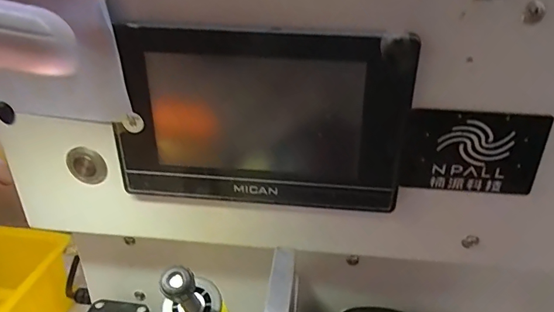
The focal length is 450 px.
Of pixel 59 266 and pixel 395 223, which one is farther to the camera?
pixel 59 266

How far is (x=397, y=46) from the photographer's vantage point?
17.9cm

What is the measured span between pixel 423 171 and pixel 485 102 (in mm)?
40

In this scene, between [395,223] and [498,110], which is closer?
[498,110]

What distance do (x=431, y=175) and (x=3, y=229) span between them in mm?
439

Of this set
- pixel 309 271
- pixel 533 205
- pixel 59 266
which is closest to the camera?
pixel 533 205

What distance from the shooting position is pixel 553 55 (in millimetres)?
178

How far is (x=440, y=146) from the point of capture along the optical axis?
0.199 m

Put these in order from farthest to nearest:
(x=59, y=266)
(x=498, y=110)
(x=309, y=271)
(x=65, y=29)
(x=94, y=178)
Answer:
(x=59, y=266) → (x=309, y=271) → (x=94, y=178) → (x=498, y=110) → (x=65, y=29)

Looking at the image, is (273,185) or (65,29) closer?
(65,29)

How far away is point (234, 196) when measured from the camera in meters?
0.223

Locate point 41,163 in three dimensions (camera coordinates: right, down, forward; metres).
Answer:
(-0.123, 0.004, 0.237)

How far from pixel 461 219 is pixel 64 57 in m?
0.186

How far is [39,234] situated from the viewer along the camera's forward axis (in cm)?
45.2

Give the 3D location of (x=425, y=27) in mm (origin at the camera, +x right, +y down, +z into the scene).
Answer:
(59, -51, 177)

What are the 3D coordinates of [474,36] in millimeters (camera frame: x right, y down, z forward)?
(79, -48, 178)

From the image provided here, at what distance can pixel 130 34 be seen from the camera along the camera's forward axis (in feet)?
0.624

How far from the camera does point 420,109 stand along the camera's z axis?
0.631ft

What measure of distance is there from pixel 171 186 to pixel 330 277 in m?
0.131

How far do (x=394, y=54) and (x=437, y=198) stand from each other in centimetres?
7.5

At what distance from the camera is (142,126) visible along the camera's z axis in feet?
0.693

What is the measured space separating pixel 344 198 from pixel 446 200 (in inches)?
1.91

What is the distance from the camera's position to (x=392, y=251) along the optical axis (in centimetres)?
23.4
